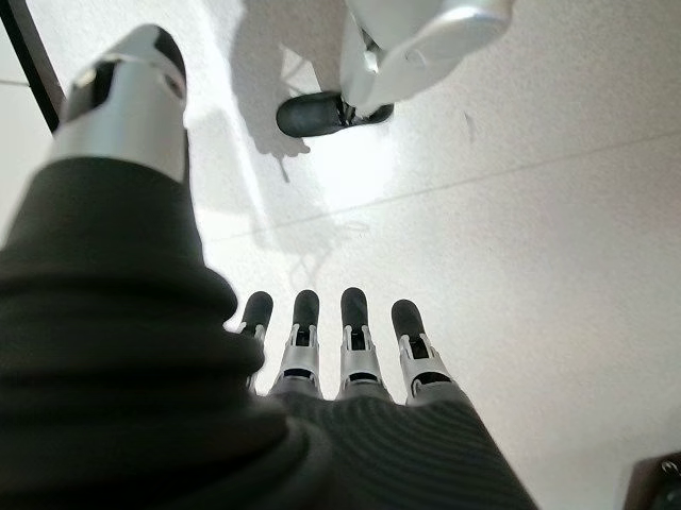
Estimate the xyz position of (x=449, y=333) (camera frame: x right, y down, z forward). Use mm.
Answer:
(281, 155, 658)

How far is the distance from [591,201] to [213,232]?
67.6 cm

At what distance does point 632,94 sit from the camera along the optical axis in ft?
1.607

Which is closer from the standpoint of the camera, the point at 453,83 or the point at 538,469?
the point at 453,83

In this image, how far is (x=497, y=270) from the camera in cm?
60.6

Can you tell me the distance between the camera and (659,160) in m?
0.526

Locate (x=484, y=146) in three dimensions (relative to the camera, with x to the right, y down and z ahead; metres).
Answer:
(0.283, -0.188, 0.527)

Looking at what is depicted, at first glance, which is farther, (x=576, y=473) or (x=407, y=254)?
(x=576, y=473)

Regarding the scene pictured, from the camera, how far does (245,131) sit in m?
0.515

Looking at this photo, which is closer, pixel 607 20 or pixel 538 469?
pixel 607 20

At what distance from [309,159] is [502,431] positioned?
2.531ft

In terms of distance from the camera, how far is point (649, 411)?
0.729m

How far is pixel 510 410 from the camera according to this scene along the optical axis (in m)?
0.731

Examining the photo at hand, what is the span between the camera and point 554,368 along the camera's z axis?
2.247 ft

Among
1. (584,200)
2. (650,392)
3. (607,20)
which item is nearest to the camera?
(607,20)

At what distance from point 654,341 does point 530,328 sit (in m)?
0.282

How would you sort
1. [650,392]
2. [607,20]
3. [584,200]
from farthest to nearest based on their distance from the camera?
[650,392] > [584,200] > [607,20]

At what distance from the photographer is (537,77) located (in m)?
0.488

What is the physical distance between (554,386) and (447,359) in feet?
0.854

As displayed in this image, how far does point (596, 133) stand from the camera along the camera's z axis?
51.5 centimetres

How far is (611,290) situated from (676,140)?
0.283 m

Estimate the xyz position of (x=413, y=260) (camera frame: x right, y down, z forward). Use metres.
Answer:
(0.189, 0.004, 0.602)

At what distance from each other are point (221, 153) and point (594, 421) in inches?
39.91
